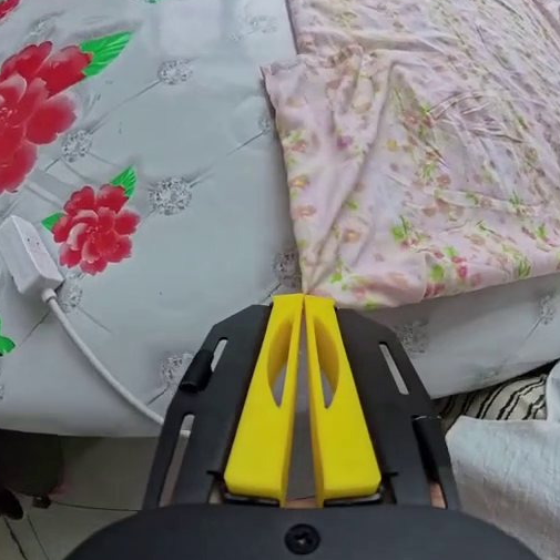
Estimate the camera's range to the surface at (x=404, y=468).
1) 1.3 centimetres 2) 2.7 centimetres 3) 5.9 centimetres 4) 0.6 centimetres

3

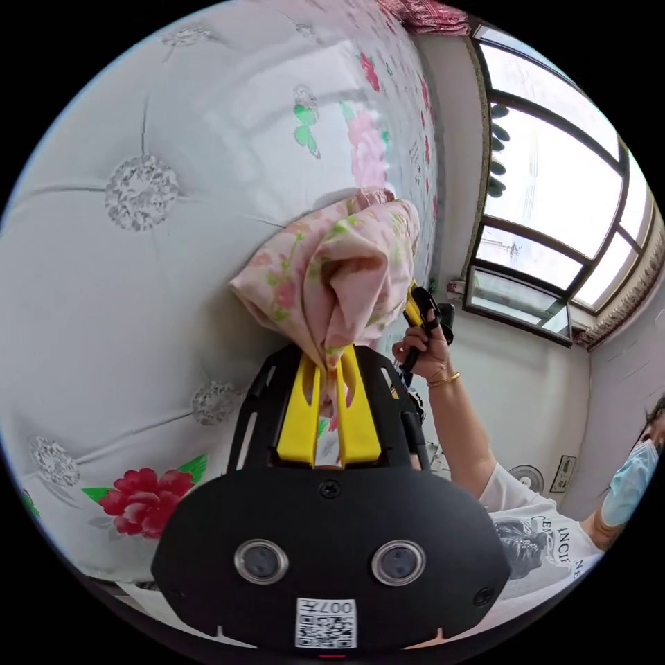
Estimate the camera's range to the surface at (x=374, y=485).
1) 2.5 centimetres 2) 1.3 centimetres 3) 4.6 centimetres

3

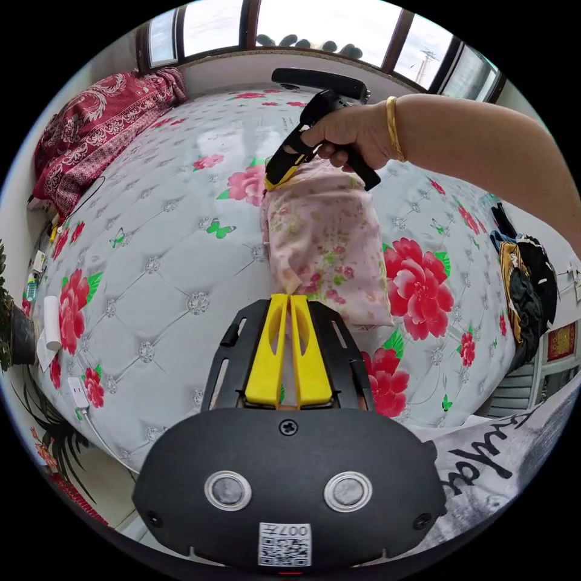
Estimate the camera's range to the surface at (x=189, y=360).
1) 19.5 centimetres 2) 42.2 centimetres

1

